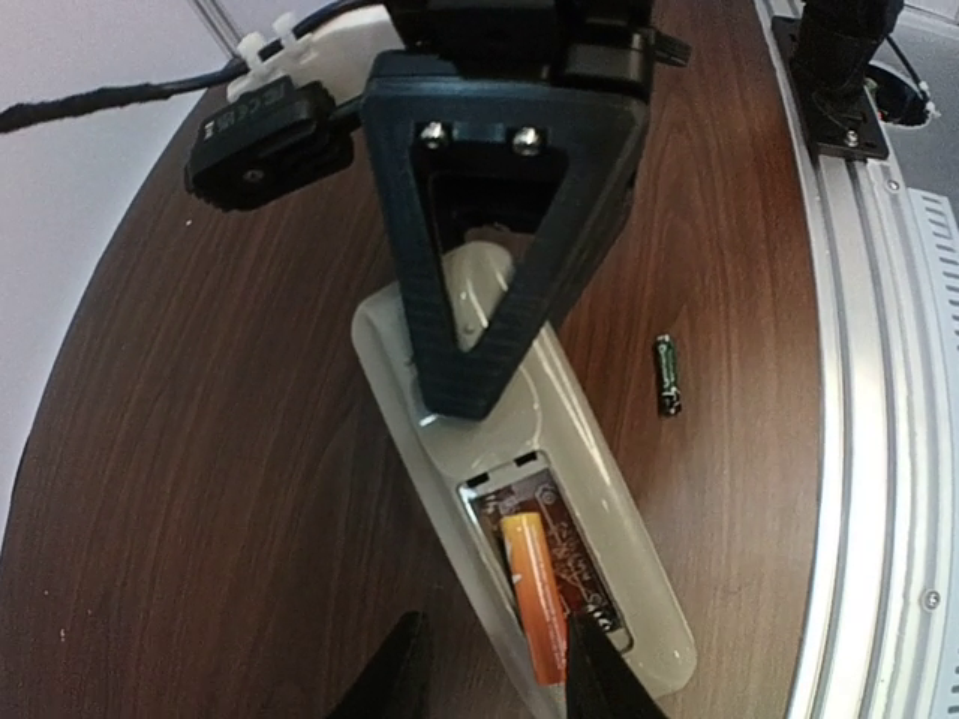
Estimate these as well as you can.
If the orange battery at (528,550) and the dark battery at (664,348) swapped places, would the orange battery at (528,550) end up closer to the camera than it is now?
no

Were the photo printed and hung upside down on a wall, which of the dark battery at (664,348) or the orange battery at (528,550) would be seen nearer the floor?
the dark battery

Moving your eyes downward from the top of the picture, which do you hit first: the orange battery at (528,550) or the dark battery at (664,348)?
the dark battery

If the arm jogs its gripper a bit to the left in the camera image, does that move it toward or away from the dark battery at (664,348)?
away from

